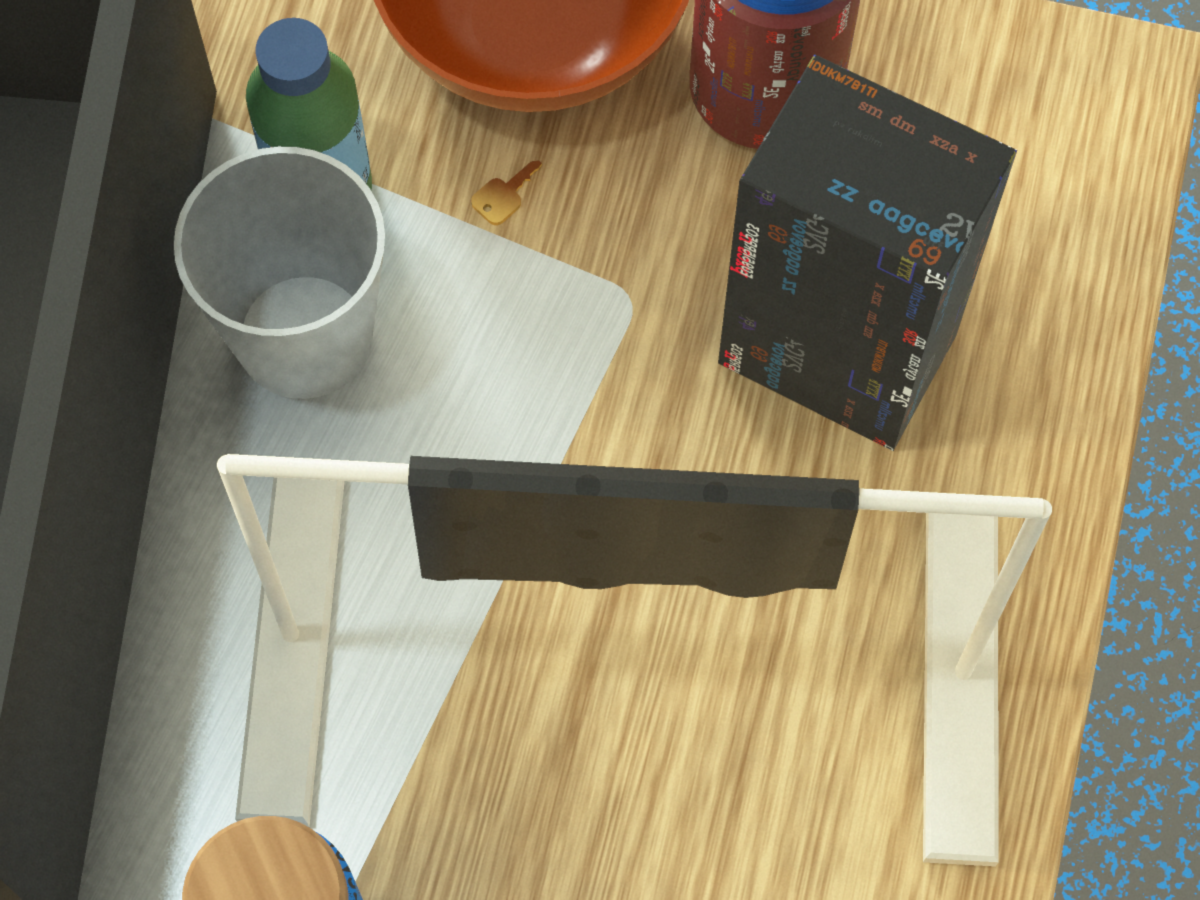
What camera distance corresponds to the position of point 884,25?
3.881 ft

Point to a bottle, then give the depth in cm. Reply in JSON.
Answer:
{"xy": [306, 96], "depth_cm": 104.9}

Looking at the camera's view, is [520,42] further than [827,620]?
Yes

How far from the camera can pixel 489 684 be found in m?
1.06

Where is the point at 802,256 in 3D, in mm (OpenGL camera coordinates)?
(80, 76, -984)

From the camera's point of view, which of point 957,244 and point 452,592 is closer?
point 957,244

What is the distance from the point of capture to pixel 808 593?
1079 mm

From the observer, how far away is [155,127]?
1.05 metres

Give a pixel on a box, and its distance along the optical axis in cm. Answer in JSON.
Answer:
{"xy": [857, 249], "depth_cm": 95.5}

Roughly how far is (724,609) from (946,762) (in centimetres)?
11.5

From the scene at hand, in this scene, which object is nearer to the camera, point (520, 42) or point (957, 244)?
point (957, 244)

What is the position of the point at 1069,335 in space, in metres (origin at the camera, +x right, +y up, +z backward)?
(0.211, 0.052, -1.124)

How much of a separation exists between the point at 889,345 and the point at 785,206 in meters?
0.09

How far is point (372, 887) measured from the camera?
1031 mm

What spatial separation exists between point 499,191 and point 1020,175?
0.789 ft

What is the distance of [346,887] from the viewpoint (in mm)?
886

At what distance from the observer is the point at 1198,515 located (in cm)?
177.0

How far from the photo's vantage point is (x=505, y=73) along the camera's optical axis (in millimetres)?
1167

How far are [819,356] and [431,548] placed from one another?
0.727 feet
